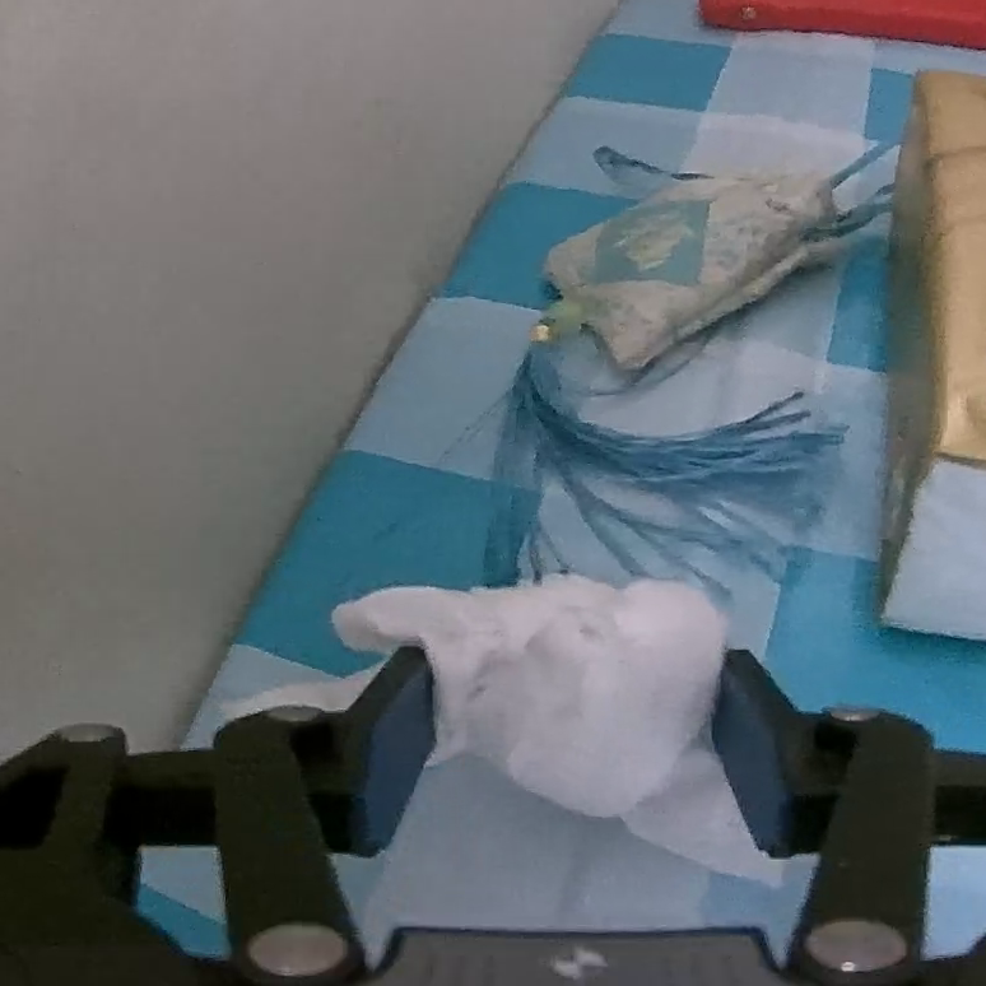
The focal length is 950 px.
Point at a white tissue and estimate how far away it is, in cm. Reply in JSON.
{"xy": [584, 684], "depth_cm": 13.7}
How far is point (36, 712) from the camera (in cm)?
13.9
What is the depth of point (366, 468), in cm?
22.4
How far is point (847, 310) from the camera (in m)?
0.247
